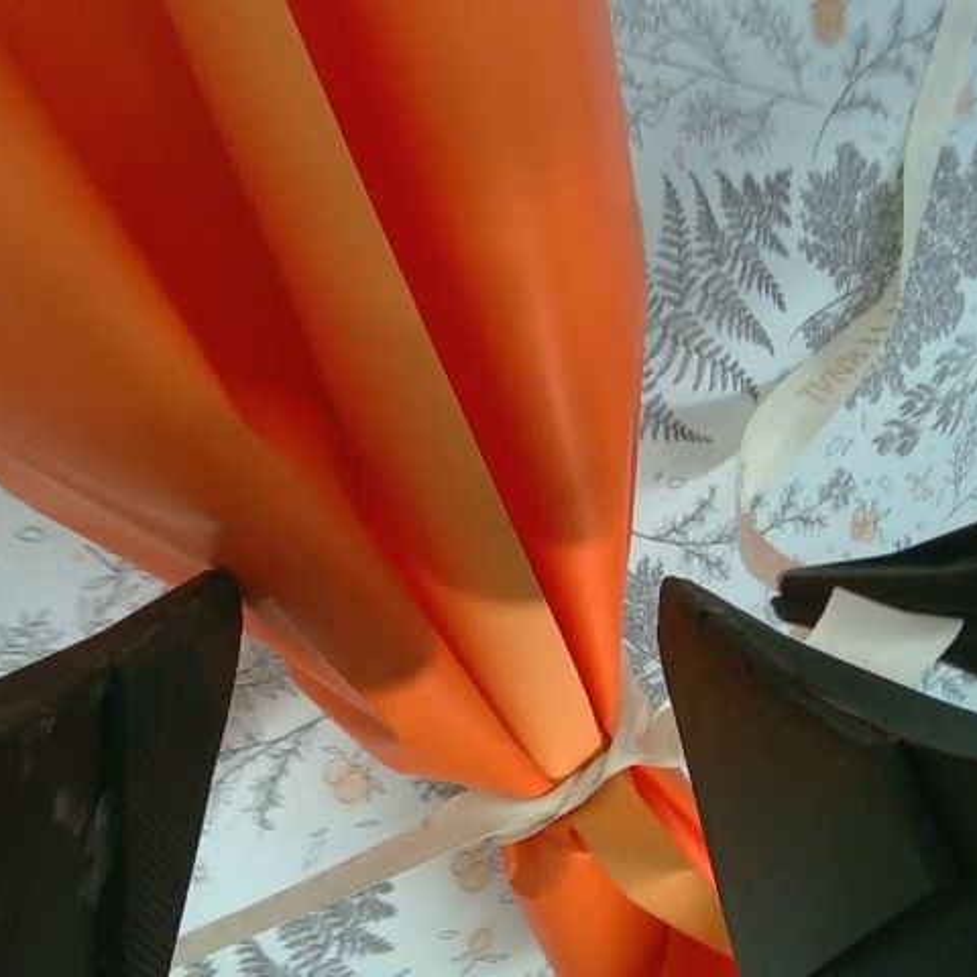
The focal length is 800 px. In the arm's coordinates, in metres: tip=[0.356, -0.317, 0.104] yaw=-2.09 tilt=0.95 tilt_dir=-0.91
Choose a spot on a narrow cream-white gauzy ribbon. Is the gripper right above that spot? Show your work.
Narrow cream-white gauzy ribbon: at (888, 642)
Spot straight below the gripper: (446, 590)
Offset right in the picture: about 0.089 m
Offset up in the picture: about -0.013 m
Picture right, in the arm's axes = (cos(yaw), sin(yaw)) = (cos(-2.09), sin(-2.09)) = (-0.496, -0.868)
Picture up, in the arm's axes = (-sin(yaw), cos(yaw)) = (0.868, -0.496)
Move = offset right * picture right + offset up * picture up = 0.089 * (-0.496, -0.868) + (-0.013) * (0.868, -0.496) = (-0.055, -0.071) m
Target = tip + move = (0.356, -0.317) + (-0.055, -0.071) = (0.301, -0.388) m
Distance to move = sqrt((-0.055)^2 + (-0.071)^2) = 0.090 m
Lined up (within 0.02 m)? 0.090 >= 0.02, so no
